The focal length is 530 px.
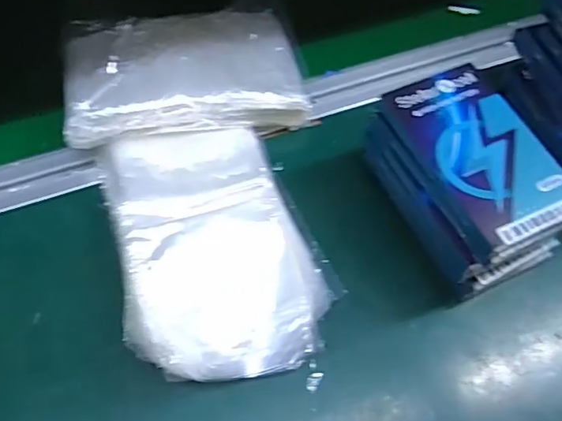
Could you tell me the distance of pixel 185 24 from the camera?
1.504ft

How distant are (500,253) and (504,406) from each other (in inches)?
4.00

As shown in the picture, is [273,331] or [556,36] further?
[556,36]

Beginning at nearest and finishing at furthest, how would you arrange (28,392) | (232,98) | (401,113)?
1. (28,392)
2. (401,113)
3. (232,98)

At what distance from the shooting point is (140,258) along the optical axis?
34.8cm

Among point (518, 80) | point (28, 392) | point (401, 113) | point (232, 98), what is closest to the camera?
point (28, 392)

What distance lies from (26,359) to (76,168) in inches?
6.14

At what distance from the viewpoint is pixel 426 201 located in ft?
1.214

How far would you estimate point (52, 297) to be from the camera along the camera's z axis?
0.357 meters

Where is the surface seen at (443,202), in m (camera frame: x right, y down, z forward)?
(0.106, -0.004, 0.352)

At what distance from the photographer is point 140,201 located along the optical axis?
37.4 centimetres

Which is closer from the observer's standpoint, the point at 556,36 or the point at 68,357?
the point at 68,357

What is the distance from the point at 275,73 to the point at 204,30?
0.229 feet

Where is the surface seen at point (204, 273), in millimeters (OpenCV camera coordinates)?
(-52, 43, 357)

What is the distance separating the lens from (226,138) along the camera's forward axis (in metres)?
0.424

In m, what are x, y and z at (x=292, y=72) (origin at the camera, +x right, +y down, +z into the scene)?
(0.009, -0.113, 0.458)

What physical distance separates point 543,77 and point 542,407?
25.9 centimetres

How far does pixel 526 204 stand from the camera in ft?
1.117

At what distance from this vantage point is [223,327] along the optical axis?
13.49 inches

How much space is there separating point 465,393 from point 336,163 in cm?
21.0

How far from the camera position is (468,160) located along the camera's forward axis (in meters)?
0.353

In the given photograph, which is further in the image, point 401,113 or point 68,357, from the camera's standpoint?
point 401,113

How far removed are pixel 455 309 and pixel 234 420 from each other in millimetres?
173
